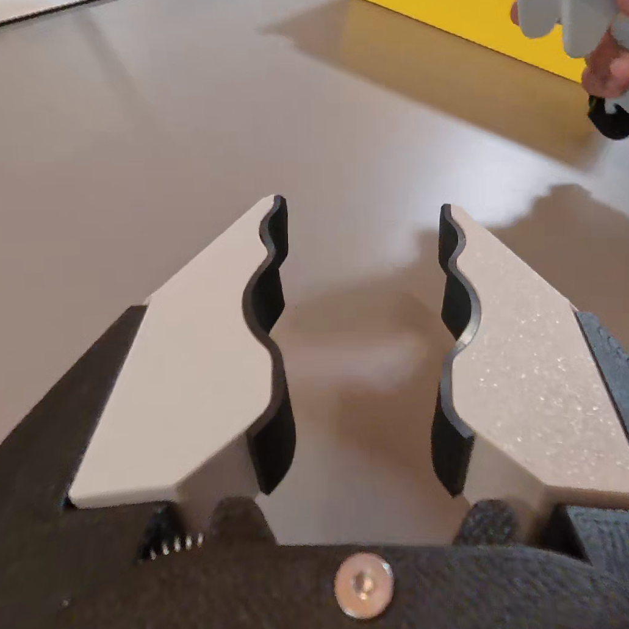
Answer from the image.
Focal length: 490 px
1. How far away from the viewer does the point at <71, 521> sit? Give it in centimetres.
6.7 cm
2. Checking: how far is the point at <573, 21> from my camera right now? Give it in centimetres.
21.2 cm
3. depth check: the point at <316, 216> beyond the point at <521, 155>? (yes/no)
no
